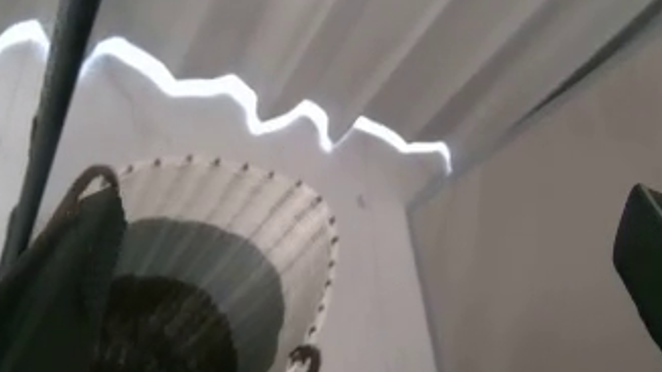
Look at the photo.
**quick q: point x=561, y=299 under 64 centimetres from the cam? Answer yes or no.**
no

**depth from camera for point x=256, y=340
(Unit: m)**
1.005 metres

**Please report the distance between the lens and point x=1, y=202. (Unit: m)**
1.165 metres

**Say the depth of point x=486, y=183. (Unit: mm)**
1491 millimetres

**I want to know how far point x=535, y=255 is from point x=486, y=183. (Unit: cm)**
22.5 centimetres

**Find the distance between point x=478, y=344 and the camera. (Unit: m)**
1.384 metres

